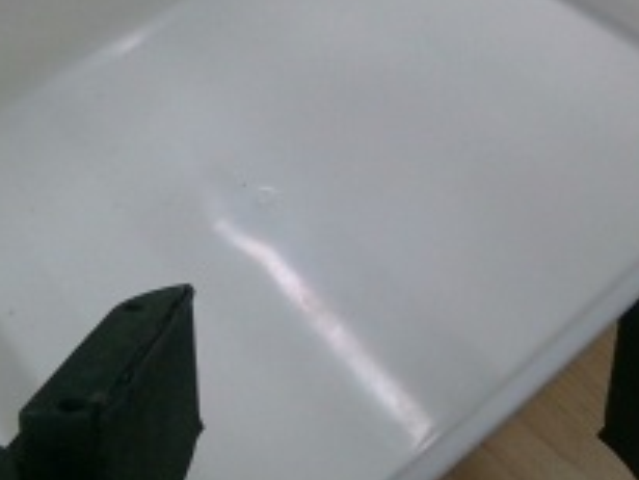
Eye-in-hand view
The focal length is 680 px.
Point to the bin.
Answer:
(151, 101)
Compute the norm of the vector from the spot at (207, 372) to the spot at (509, 14).
Answer:
6 in
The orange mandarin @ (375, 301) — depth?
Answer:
I'd need a view that shows the orange mandarin, and this one doesn't.
